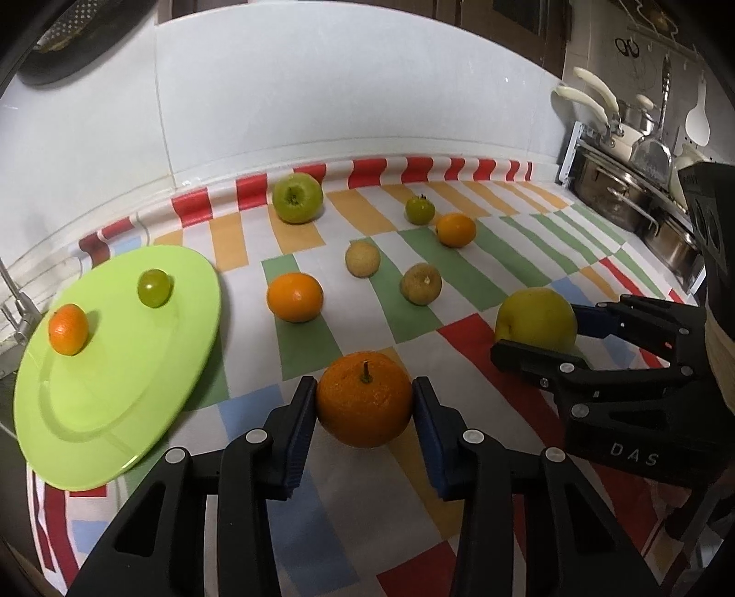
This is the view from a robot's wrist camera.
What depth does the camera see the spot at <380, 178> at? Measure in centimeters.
32.8 centimeters
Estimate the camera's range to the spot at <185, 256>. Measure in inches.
7.6 inches
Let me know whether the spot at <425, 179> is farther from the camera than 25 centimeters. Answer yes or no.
yes
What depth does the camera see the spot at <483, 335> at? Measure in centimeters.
17.6 centimeters
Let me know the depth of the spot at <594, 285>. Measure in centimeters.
22.7 centimeters
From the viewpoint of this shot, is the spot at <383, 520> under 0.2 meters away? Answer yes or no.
yes
